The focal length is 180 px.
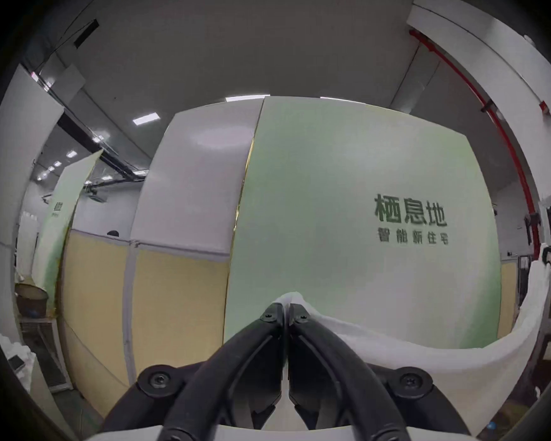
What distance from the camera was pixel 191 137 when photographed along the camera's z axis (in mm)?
686

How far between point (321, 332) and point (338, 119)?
0.751 metres

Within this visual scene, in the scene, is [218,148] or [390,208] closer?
[390,208]

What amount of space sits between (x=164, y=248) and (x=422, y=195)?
0.902 metres

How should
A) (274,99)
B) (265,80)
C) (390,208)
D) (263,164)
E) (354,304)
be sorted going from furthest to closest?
(265,80) → (274,99) → (263,164) → (390,208) → (354,304)

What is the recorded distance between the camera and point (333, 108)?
2.107ft

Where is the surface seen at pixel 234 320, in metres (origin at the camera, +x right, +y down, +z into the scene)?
(-0.115, 0.267, 0.428)

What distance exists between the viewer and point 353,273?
434 millimetres

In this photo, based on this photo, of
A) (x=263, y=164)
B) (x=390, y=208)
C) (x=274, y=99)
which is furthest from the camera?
(x=274, y=99)

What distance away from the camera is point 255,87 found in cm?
310.6

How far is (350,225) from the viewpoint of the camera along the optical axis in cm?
47.8

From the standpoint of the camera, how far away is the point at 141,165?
5.315 metres

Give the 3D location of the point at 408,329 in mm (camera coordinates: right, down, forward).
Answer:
(381, 312, 354)

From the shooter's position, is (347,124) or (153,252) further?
(347,124)

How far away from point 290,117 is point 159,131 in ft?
18.272

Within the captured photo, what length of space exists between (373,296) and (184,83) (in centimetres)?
464.2

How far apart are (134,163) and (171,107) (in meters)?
3.160

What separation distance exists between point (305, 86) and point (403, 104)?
221.7 centimetres

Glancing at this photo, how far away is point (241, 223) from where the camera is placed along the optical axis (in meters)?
0.514

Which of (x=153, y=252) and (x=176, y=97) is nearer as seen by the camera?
(x=153, y=252)

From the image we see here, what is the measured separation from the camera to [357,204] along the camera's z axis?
0.497m

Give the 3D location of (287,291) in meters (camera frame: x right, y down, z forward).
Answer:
(0.031, 0.183, 0.439)

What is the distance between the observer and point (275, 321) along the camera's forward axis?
0.086 m
